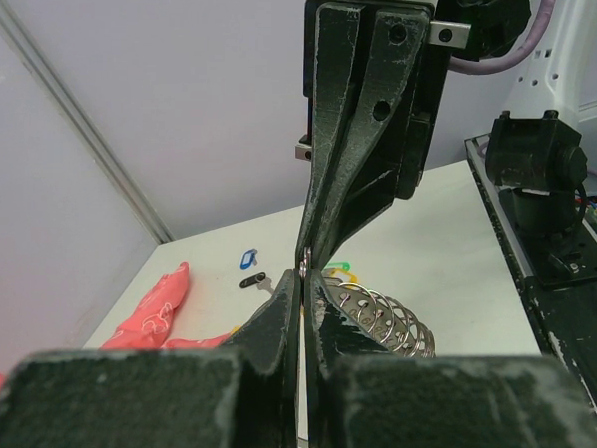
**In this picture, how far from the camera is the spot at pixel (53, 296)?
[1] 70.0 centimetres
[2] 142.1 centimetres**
[1]

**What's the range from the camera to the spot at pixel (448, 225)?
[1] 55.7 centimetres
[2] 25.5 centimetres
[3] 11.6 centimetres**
[1]

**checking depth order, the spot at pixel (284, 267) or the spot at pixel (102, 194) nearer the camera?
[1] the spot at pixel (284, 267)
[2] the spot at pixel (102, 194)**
[1]

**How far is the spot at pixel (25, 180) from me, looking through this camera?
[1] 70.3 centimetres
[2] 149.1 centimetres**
[1]

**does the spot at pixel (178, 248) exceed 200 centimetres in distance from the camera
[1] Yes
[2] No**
[2]

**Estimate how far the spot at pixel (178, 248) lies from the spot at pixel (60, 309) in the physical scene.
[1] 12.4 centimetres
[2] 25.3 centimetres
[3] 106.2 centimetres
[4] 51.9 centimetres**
[2]

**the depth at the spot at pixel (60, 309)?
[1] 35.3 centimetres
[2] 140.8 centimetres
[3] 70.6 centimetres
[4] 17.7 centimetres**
[3]

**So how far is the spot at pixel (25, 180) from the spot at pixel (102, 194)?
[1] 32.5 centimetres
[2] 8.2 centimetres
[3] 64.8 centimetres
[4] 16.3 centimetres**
[4]

